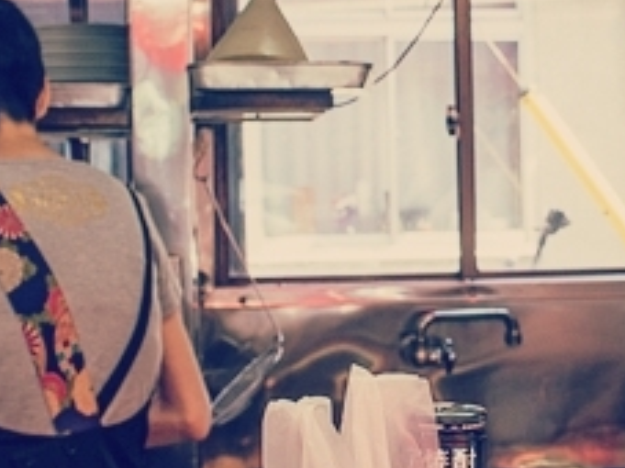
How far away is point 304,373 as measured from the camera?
480 centimetres

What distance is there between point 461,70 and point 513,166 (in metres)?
0.38

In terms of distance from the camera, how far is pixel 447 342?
15.0 feet

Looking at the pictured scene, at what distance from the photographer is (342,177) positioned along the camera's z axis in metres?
5.04

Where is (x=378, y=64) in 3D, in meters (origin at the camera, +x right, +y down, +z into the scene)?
(0.21, -0.55, 4.99)

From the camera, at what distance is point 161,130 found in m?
3.84

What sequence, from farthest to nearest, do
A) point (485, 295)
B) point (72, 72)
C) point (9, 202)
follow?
point (485, 295) > point (72, 72) > point (9, 202)

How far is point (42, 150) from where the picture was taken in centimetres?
279

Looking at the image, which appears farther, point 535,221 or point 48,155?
point 535,221

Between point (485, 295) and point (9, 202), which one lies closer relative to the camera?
point (9, 202)

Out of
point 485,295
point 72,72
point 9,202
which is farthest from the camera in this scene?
point 485,295

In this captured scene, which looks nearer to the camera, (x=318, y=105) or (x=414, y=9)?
(x=318, y=105)

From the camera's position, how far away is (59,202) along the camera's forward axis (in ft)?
8.65

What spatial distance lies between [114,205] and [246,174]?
226cm

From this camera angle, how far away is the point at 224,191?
4.89 metres

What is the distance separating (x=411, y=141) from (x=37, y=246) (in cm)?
252

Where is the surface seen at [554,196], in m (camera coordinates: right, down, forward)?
(0.78, -0.12, 4.97)

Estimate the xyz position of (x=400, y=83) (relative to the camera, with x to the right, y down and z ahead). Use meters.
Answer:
(0.28, -0.48, 4.97)

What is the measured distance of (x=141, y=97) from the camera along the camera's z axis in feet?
12.6

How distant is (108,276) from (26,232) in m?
0.15

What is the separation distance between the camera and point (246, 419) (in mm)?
4727

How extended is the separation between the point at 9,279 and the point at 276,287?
7.49 ft

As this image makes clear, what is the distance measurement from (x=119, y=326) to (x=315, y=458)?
117cm
